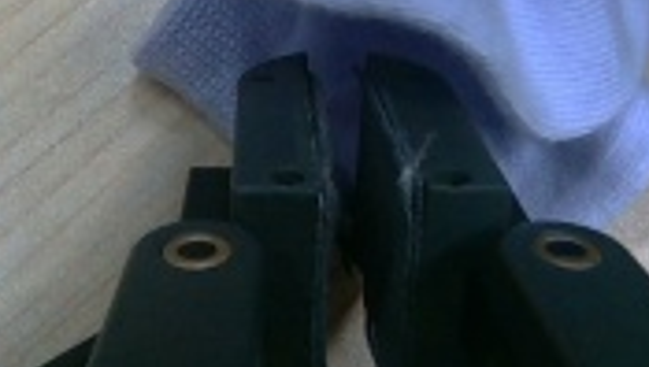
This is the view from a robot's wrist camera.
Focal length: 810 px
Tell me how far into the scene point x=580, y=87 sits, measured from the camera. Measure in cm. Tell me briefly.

Depth: 8.7 cm.

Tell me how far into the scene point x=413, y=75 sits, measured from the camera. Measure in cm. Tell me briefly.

Depth: 9.0 cm.

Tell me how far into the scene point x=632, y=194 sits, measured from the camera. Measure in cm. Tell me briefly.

Depth: 10.5 cm.

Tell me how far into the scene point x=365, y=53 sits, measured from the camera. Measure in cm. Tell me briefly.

Depth: 9.6 cm.

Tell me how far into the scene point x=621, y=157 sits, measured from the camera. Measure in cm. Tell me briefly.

Depth: 10.1 cm.

